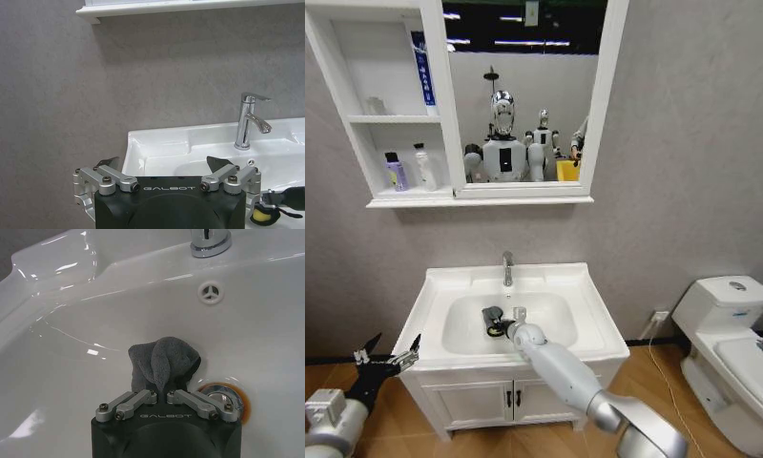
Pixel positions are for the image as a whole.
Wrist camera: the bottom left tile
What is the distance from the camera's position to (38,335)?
0.932ft

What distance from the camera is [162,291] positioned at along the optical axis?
22.8 centimetres

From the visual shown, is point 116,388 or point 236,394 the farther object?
point 116,388

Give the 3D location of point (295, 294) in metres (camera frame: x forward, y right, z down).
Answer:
(0.181, 0.144, -0.049)

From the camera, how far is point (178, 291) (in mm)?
222

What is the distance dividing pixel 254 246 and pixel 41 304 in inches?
13.01

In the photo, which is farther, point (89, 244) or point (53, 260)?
point (53, 260)

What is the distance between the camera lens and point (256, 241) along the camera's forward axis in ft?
0.669

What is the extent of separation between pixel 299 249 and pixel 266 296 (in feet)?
0.156

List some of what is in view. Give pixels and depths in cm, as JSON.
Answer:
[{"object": "towel", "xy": [165, 360], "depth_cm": 19.1}, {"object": "drain", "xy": [224, 396], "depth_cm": 22.7}]

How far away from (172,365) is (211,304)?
0.283 ft

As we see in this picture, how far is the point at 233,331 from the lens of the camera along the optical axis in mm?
225

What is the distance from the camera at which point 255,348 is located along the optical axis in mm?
224

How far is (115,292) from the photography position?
0.253 metres

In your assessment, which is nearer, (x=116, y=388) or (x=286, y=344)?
(x=286, y=344)

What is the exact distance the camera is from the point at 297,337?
199mm

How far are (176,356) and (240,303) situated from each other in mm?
94

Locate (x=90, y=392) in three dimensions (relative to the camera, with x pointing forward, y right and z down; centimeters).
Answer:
(28.3, -9.0, 7.2)
